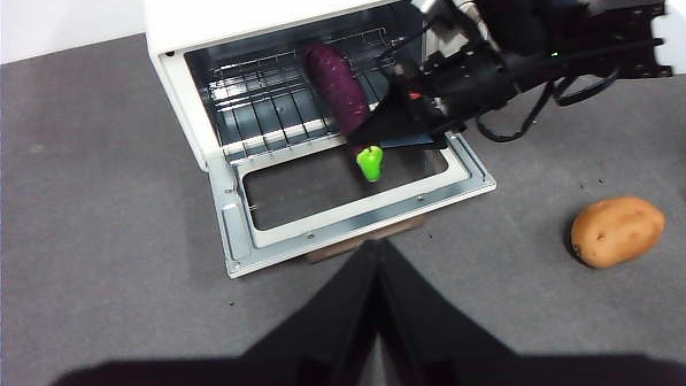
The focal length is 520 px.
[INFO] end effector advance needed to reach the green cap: 39.3 cm
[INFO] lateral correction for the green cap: left 0.8 cm
